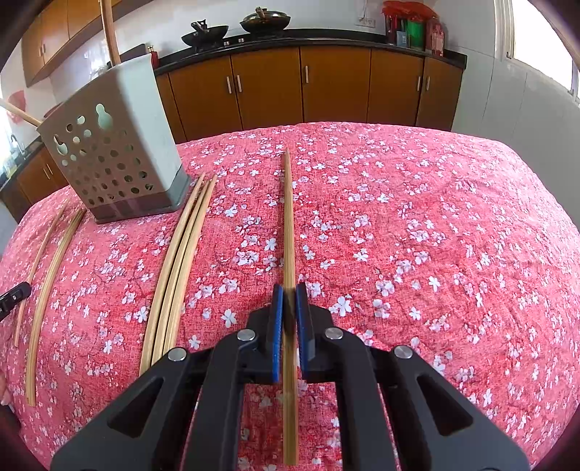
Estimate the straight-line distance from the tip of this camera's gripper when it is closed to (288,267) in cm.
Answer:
1.9

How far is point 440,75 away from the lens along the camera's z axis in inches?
37.06

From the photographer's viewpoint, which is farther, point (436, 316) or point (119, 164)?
point (119, 164)

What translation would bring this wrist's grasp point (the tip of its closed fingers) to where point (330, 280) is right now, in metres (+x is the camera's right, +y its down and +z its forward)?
(0.024, -0.009, 0.006)

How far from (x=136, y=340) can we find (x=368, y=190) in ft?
0.726

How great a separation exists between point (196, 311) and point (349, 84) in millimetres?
1405

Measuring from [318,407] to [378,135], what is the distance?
311mm

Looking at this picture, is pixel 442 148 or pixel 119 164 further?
pixel 442 148

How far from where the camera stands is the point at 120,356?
102mm

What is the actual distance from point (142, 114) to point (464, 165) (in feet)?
1.205

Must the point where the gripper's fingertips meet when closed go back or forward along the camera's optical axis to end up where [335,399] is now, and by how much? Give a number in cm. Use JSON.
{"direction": "back", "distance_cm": 4.1}

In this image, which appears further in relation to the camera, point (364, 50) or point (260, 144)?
point (364, 50)

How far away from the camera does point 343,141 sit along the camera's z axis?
0.847 ft

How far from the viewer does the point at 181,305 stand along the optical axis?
12.9 centimetres

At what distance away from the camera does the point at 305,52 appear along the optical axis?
925 mm

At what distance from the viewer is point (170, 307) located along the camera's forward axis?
0.413ft

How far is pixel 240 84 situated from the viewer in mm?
1044

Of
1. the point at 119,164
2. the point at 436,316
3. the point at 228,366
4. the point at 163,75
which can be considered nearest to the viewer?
the point at 228,366

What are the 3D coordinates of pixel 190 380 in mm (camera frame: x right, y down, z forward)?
(-34, 50, 60)

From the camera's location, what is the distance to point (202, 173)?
0.220 metres

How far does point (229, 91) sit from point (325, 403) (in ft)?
4.564

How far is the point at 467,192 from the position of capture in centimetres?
18.8

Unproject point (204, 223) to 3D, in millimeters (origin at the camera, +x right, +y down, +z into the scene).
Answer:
(-71, -11, 177)

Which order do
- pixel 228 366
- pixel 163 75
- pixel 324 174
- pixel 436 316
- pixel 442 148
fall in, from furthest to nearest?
pixel 163 75
pixel 442 148
pixel 324 174
pixel 436 316
pixel 228 366

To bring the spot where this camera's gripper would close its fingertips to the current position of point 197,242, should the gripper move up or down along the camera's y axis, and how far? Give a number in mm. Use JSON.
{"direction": "up", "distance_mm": 31}

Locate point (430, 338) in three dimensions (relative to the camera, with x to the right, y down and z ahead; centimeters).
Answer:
(8.2, 6.0, 10.1)

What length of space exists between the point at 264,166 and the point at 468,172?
0.261 metres
